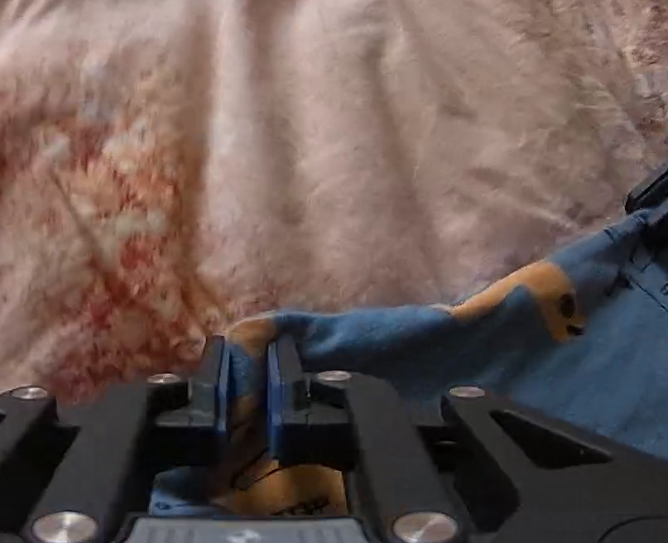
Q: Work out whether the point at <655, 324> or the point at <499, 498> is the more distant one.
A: point at <655, 324>
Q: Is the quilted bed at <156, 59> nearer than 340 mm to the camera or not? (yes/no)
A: Yes.
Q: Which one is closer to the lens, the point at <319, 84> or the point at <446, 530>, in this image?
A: point at <446, 530>
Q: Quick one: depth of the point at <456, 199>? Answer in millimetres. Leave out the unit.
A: 211
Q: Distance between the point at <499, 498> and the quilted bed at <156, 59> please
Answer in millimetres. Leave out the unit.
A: 202
